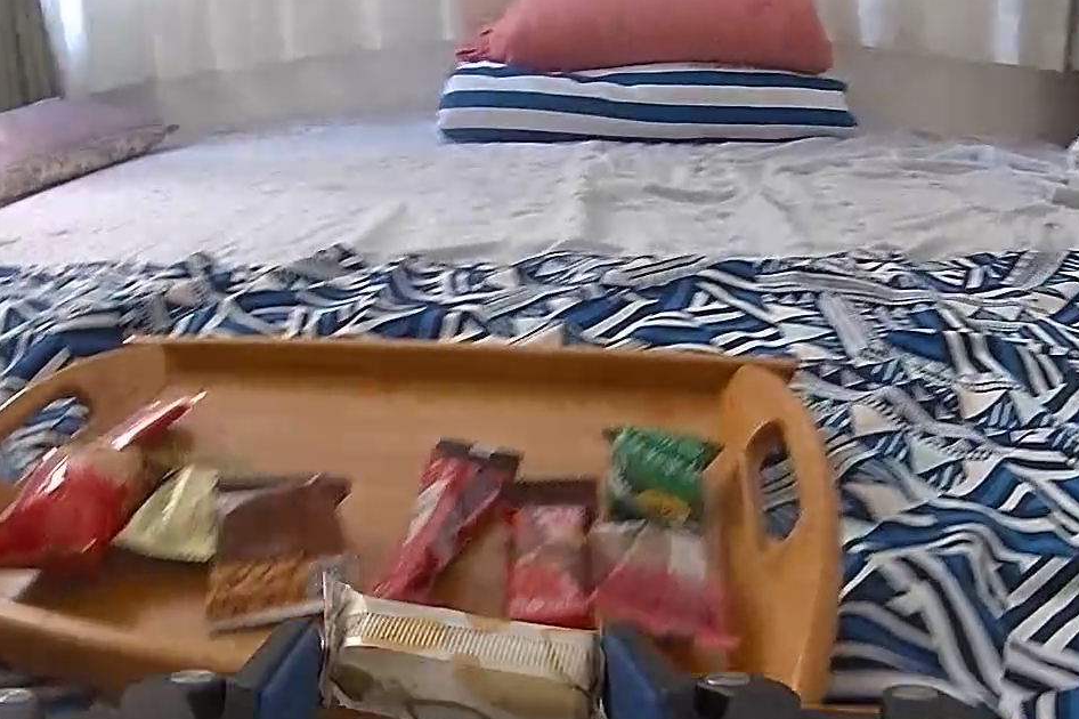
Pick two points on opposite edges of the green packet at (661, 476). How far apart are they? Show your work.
Real size ≈ 3.7 cm
Edges: (607, 470), (703, 481)
Size in pixels = sqrt((703 - 607)^2 + (481 - 470)^2) = 97 px
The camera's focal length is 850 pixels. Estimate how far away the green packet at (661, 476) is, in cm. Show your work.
Distance from the camera = focal length * real size / size in pixels = 850 * 3.7 / 97 = 32.4 cm
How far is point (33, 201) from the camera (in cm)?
121.3
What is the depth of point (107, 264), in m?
0.74
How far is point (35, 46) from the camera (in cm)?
156.0
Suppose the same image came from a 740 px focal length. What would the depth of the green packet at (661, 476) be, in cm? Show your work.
Distance from the camera = focal length * real size / size in pixels = 740 * 3.7 / 97 = 28.2 cm
